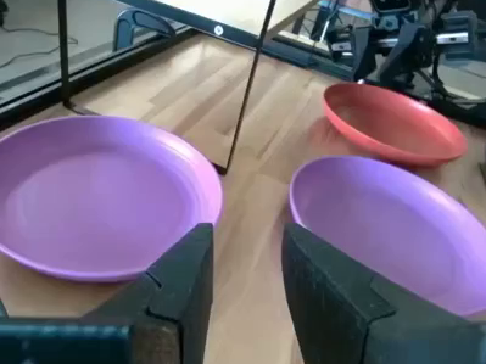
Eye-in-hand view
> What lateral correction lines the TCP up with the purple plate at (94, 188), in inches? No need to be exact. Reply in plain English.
About 5 in left, I think.
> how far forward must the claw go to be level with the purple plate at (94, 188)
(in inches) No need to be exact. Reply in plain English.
Around 9 in to go.
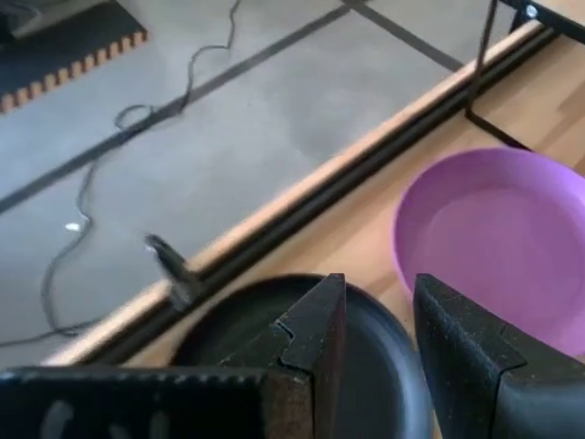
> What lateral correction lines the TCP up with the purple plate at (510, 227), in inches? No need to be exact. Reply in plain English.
About 5 in right, I think.
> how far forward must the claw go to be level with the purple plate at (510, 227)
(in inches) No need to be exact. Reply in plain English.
Around 9 in to go.
